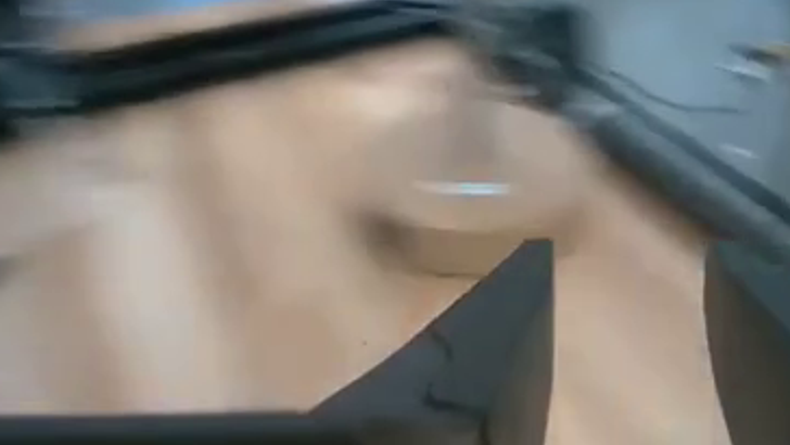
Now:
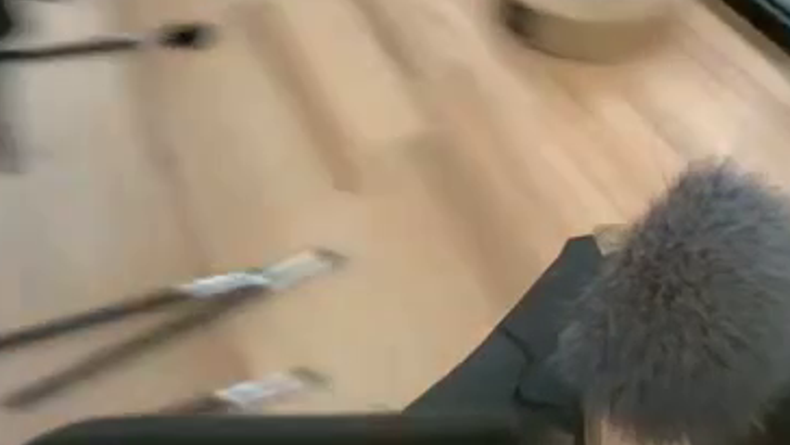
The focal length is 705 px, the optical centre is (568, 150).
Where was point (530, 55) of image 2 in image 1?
[396, 279]
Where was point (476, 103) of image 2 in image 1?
[319, 349]
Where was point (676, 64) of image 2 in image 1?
[580, 272]
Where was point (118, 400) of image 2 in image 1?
out of view
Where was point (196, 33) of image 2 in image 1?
out of view
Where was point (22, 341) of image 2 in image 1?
out of view
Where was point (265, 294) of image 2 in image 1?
out of view
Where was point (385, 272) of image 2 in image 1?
out of view
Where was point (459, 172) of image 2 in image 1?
out of view
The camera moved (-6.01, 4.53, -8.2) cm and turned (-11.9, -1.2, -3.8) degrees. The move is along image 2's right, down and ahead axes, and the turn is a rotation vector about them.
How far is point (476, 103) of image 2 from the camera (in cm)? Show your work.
Match in image 1: (319, 349)
Lens distortion: small
With the camera's turn undone = (319, 349) rotated by (11.9, 1.2, 3.8) degrees = (336, 181)
Shift in x = 336 − 476 = -140 px
Pixels from centre = 336 − 568 = -232 px
Depth = (focal length × move right − pixels from centre × move ahead) / shift = (705 × (-6.01) − (-232) × (-8.2)) / (-140) = (-4237.05 − 1902.4) / (-140) = -6139.45 / (-140) = 43.9 cm
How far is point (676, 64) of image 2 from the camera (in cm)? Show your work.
Match in image 1: (580, 272)
Lens distortion: small
With the camera's turn undone = (580, 272) rotated by (11.9, 1.2, 3.8) degrees = (591, 125)
Shift in x = 591 − 676 = -85 px
Pixels from centre = 591 − 568 = 23 px
Depth = (focal length × move right − pixels from centre × move ahead) / shift = (705 × (-6.01) − 23 × (-8.2)) / (-85) = (-4237.05 − (-188.6)) / (-85) = -4048.45 / (-85) = 47.6 cm
